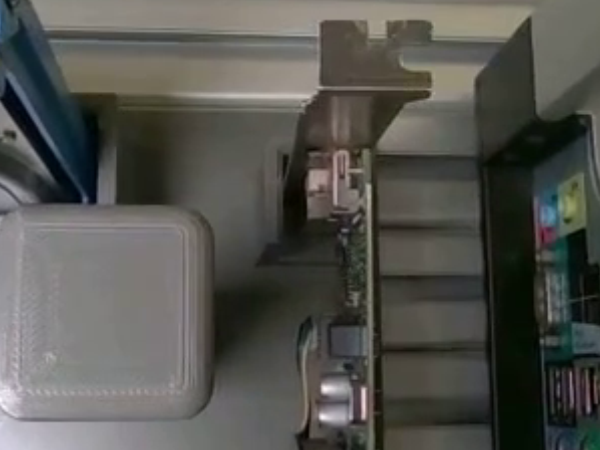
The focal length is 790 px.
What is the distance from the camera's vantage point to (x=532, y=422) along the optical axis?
23.3cm

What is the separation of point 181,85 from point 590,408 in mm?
158

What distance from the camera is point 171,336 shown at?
0.334 feet

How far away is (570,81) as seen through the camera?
0.645 ft

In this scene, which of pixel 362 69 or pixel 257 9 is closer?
pixel 362 69

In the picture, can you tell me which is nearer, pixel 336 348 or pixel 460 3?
pixel 336 348

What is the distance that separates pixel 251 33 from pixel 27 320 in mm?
183

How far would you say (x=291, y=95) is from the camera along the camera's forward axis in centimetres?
26.3

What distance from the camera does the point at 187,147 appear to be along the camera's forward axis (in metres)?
0.254

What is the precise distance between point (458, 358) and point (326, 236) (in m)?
0.069

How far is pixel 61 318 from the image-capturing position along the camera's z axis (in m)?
0.101

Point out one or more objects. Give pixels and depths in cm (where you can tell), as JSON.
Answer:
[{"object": "gpu", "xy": [352, 310]}, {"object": "grey tray", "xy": [105, 312], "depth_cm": 10.2}]

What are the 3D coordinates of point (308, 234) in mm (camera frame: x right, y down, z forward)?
(2, 3, 216)

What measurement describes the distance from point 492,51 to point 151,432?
0.168 m

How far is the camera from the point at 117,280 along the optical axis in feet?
0.338

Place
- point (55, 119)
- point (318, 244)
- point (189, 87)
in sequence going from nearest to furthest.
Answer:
point (55, 119), point (318, 244), point (189, 87)

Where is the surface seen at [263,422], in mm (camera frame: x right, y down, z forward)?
(-11, 60, 237)

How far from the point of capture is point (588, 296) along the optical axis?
0.210 m
